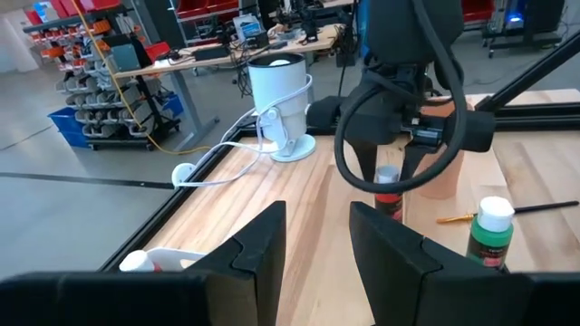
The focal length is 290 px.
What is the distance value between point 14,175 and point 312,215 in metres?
3.85

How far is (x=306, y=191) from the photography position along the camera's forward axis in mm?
499

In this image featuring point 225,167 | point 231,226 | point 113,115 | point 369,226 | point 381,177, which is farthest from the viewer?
point 113,115

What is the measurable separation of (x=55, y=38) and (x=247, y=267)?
3401 mm

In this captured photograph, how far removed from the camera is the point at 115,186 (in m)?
2.40

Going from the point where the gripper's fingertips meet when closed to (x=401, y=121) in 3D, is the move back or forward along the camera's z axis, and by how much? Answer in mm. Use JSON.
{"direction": "forward", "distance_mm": 143}

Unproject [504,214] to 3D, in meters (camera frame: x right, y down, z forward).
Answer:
(0.190, 0.043, 0.260)

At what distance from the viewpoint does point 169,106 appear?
124.83 inches

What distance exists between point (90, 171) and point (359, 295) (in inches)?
122.99

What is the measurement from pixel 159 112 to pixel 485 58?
3.59 m

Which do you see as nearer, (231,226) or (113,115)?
(231,226)

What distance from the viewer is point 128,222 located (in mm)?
1962

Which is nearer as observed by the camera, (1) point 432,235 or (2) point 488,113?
(2) point 488,113

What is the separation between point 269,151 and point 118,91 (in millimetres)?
2348

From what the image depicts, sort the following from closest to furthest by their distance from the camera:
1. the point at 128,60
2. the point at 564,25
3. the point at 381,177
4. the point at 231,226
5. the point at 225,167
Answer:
the point at 381,177
the point at 231,226
the point at 225,167
the point at 128,60
the point at 564,25

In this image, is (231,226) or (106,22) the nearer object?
(231,226)

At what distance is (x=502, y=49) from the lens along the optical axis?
132.28 inches

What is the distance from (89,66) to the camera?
8.279ft

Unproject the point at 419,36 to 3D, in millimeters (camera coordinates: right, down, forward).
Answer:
(89, -91, 205)

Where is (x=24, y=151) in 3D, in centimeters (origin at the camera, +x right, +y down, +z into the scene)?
(-322.7, -16.9, 350.1)

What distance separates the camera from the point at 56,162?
305.7cm

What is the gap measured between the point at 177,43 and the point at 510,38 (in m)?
4.68

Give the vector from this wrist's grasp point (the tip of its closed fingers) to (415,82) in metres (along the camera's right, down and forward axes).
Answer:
(0.092, -0.088, 0.134)

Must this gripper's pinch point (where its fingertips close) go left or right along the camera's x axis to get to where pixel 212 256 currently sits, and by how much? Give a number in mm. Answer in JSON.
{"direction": "left", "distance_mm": 28}

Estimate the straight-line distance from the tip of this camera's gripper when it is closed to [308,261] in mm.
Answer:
288

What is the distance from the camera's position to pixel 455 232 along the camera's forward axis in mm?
370

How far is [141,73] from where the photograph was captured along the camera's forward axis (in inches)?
89.48
